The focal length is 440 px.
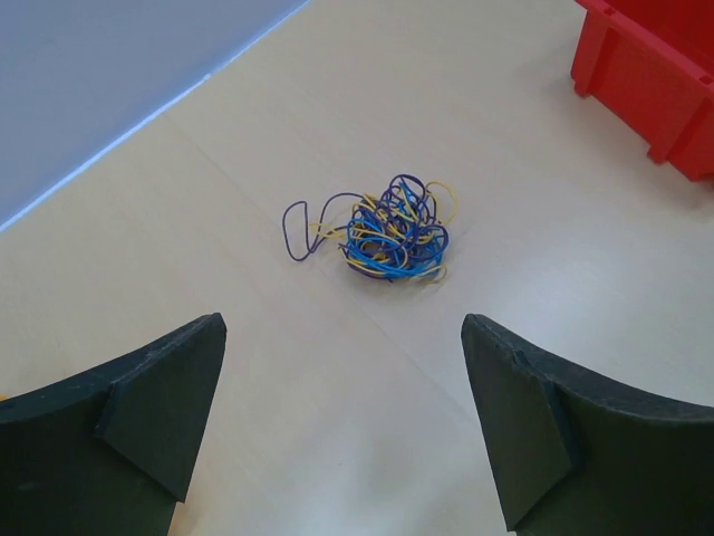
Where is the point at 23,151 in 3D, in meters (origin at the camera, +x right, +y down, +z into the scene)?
(-0.325, -0.119, 0.417)

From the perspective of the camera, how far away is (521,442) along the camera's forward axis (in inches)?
3.90

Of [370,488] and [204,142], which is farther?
[204,142]

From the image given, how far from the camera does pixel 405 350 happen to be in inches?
12.45

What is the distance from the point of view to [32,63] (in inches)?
14.86

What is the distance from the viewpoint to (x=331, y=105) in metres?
0.433

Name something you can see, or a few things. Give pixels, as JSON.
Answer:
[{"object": "cables", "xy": [385, 229]}]

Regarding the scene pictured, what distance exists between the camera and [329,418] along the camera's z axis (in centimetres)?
30.6

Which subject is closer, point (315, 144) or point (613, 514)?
point (613, 514)

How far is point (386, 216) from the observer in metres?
0.327

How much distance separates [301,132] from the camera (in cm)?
42.6

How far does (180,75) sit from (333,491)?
444 millimetres

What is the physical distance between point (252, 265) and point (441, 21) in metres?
0.324

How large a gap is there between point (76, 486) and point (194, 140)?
0.432 m

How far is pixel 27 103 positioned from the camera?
39.3cm

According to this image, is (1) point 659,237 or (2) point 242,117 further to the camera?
(2) point 242,117

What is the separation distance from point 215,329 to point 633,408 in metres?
0.118

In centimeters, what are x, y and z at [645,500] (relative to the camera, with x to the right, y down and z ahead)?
(4.0, 3.2, 6.0)
